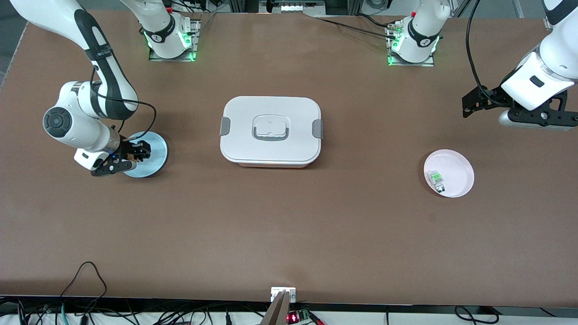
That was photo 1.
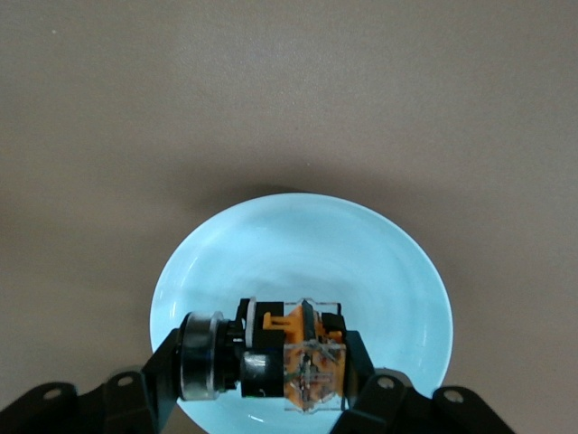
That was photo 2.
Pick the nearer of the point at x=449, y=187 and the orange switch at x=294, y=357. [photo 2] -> the orange switch at x=294, y=357
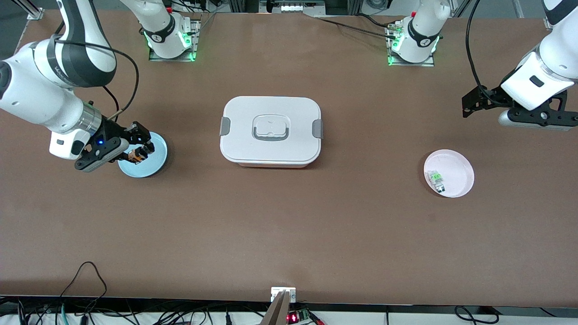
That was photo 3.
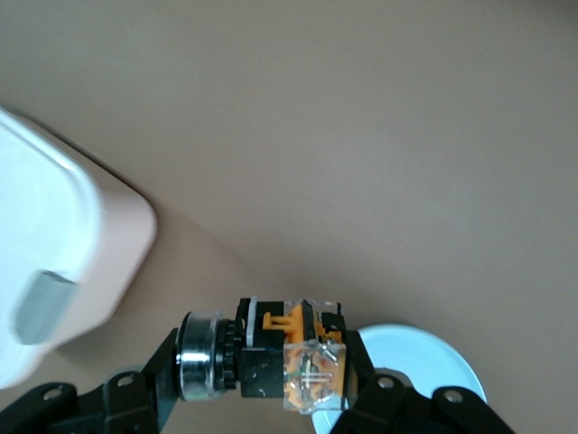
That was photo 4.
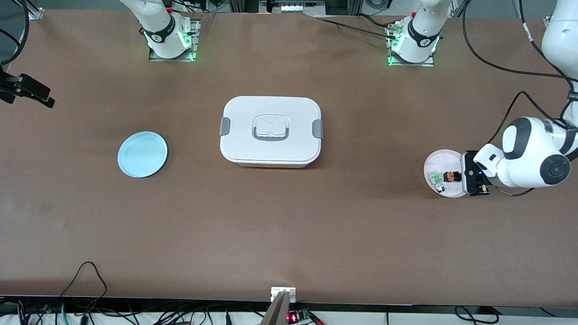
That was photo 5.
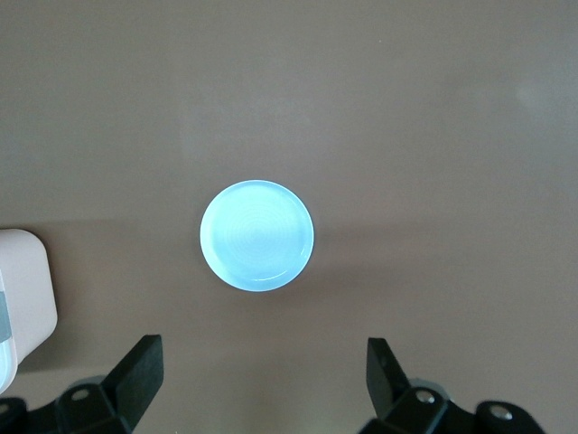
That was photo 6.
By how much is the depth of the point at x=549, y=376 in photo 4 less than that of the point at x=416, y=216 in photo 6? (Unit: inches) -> 8.9 in
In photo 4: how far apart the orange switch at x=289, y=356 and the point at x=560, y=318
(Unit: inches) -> 14.6 in
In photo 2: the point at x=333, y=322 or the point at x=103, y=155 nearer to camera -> the point at x=333, y=322
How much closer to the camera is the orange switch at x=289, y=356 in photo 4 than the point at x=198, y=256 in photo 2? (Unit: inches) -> 3.4 in
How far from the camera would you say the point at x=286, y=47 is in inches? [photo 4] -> 17.0 in
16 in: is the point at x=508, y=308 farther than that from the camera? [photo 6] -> yep
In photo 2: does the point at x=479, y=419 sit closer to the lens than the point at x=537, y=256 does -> yep
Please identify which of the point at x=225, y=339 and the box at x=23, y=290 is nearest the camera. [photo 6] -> the box at x=23, y=290
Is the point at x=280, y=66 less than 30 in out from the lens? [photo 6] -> yep
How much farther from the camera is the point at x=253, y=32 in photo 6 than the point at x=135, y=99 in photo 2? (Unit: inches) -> 13.5 in
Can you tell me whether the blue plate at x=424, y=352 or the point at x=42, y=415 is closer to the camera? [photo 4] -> the point at x=42, y=415
